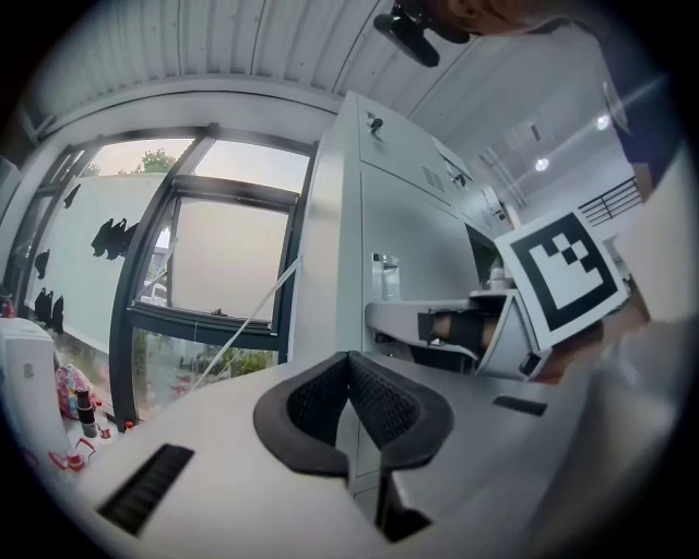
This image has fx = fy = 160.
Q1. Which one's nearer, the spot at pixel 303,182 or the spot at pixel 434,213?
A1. The spot at pixel 434,213.

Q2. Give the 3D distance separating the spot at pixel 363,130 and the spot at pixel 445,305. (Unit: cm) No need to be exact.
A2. It's about 40cm.

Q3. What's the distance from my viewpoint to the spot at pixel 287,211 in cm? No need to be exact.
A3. Estimated at 102cm.

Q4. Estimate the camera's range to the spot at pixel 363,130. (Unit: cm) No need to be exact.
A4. Roughly 30cm from the viewpoint.

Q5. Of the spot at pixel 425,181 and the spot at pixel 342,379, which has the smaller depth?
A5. The spot at pixel 342,379 is closer to the camera.

